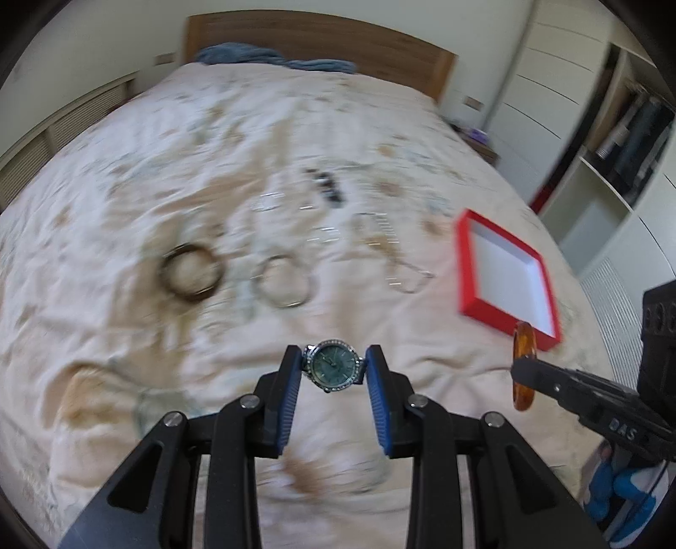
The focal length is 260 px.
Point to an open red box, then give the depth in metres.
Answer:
(507,275), 0.391 metres

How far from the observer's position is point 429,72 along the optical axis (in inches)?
50.82

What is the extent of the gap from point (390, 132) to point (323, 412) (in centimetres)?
79.3

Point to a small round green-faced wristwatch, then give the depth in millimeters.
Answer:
(333,365), 110 millimeters

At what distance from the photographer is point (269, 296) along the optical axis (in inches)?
10.64

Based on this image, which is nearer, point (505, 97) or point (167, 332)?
point (167, 332)

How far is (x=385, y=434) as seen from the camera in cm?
7.0

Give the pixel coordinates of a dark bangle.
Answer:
(191,273)

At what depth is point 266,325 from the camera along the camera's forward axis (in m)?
0.245

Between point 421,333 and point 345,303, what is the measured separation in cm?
9.5

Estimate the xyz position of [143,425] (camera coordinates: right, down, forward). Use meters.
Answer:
(-0.161, 0.119, 0.149)

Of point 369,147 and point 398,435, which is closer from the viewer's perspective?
point 398,435

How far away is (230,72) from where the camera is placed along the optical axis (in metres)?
0.925

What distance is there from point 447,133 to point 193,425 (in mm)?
1316

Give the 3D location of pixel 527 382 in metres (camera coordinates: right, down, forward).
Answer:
(0.127, 0.065, 0.128)

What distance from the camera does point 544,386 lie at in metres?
0.115

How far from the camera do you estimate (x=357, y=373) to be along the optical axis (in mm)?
108

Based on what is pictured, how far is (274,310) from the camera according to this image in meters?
0.260

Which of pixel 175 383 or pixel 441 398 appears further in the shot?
pixel 441 398

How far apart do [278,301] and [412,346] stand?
0.505ft

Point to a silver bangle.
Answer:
(284, 281)

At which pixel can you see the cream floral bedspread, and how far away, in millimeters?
(126, 178), 313 millimeters
